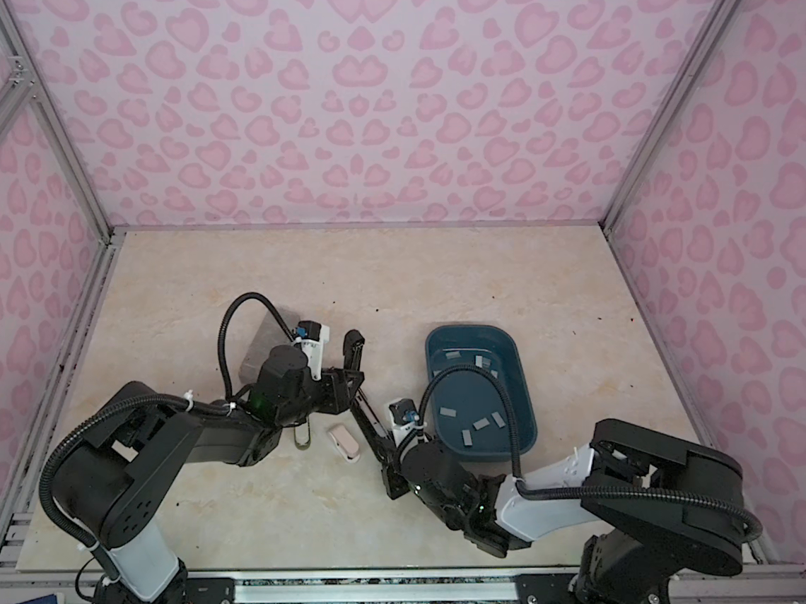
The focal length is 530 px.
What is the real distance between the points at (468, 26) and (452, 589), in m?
0.907
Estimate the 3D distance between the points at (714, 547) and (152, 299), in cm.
98.1
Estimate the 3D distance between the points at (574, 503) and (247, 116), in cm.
85.5
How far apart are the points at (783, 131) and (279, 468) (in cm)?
95.0
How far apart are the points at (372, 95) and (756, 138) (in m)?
0.642
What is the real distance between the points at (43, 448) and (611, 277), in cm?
117.4
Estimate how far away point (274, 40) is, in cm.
94.6
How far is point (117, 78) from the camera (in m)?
0.983
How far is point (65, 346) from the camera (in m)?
1.088
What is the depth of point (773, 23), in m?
0.820
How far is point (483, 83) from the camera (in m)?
1.006
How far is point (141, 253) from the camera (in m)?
1.194
